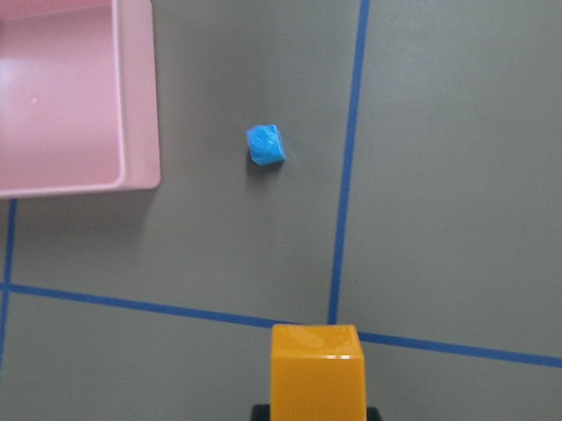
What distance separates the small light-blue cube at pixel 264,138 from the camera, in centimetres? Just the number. 40.1
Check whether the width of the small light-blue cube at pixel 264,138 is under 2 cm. No.
